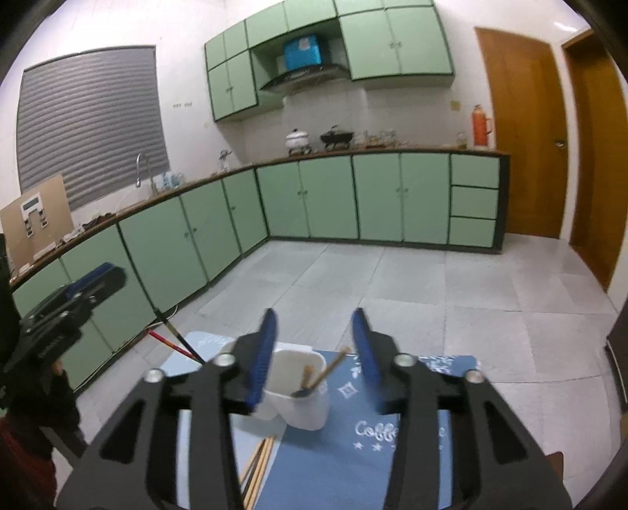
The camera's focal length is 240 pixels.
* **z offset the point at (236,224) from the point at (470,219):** 0.49 m
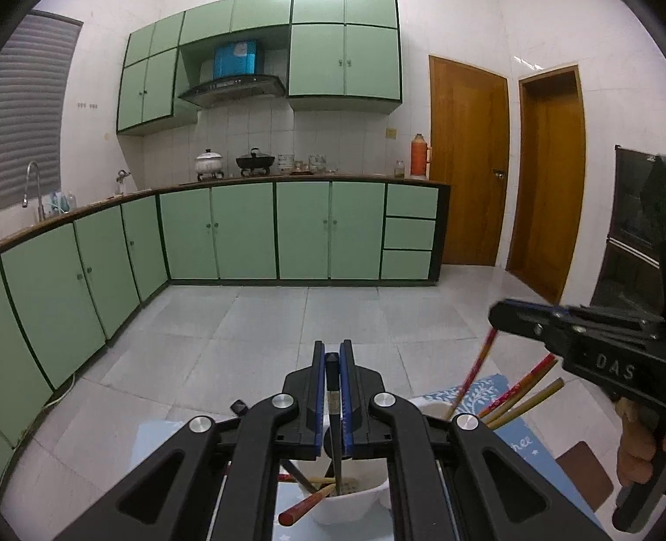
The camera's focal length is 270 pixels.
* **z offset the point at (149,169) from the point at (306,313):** 0.44 m
